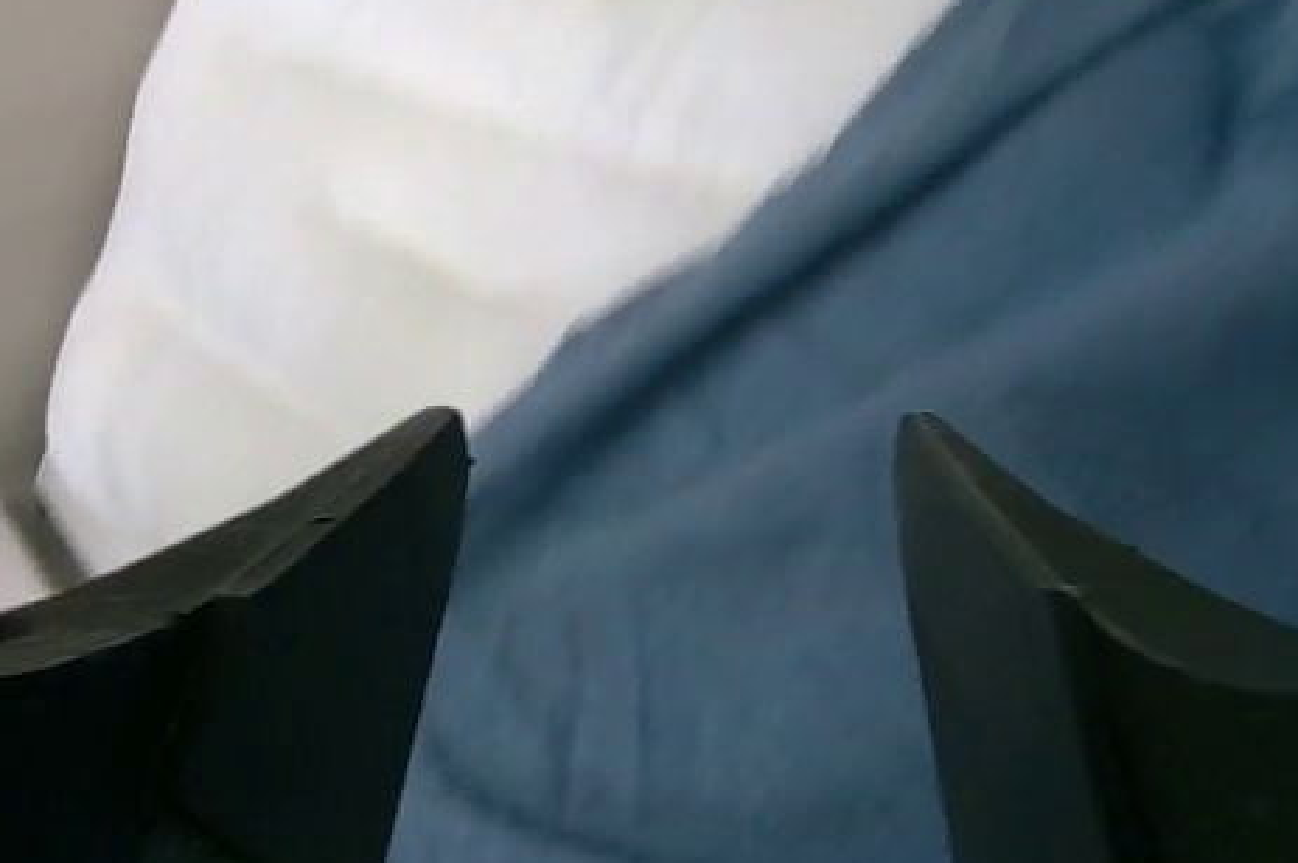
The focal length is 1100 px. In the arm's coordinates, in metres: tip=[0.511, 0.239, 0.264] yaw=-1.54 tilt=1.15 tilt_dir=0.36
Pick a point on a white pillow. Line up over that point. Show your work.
White pillow: pixel (449, 102)
Where the gripper would land: (1093, 456)
Error right in the picture ≈ -0.335 m
Error up in the picture ≈ 0.183 m
Picture right, in the arm's axes = (cos(yaw), sin(yaw)) = (cos(-1.54), sin(-1.54)) = (0.031, -1.000)
Picture up, in the arm's axes = (-sin(yaw), cos(yaw)) = (1.000, 0.031)
Move = error right × picture right + error up × picture up = -0.335 × (0.031, -1.000) + 0.183 × (1.000, 0.031) = (0.173, 0.341) m
Goal = tip + move = (0.511, 0.239) + (0.173, 0.341) = (0.684, 0.580) m
Distance to move = √(0.173² + 0.341²) = 0.382 m
Lined up before moving (within 0.02 m)? 0.382 ≥ 0.02, so no
